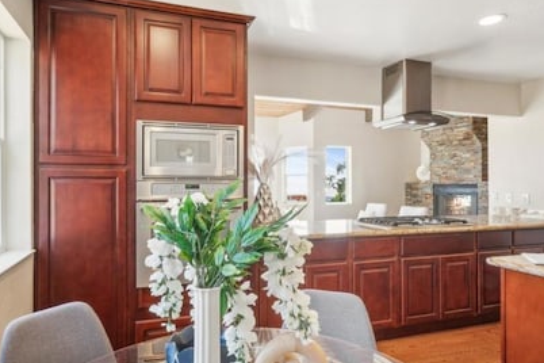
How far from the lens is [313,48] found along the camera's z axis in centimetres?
350

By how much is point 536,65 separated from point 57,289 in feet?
15.3

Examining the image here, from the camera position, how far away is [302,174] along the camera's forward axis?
8281 mm

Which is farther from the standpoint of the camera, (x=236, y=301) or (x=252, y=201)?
(x=252, y=201)

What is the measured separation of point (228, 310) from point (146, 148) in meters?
1.81

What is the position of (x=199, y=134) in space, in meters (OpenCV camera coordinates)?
(-0.49, -0.31, 2.65)

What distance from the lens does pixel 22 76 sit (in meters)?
2.19

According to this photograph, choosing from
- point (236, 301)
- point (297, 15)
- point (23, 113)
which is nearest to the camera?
point (236, 301)

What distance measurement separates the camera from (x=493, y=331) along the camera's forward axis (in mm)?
3558

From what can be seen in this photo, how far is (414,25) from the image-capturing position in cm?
298

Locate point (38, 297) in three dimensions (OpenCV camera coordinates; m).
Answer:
(-1.36, 0.67, 2.27)

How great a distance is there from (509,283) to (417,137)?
6.90 m

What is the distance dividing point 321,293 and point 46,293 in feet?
5.38

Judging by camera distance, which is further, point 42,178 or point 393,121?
point 393,121

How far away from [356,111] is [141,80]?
634cm

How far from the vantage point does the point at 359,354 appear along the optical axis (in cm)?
160

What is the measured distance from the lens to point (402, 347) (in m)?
3.22

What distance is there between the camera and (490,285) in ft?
12.2

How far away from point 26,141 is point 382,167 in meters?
7.28

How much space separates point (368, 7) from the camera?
2657mm

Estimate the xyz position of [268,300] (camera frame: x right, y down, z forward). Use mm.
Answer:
(-28, 864, 2911)

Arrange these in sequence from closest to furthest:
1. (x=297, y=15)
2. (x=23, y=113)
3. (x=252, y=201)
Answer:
(x=23, y=113) < (x=297, y=15) < (x=252, y=201)

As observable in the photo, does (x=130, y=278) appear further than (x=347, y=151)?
No
